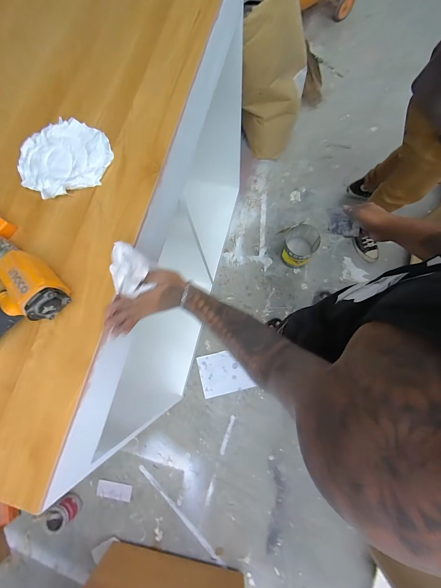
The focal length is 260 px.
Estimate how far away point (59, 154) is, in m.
0.471
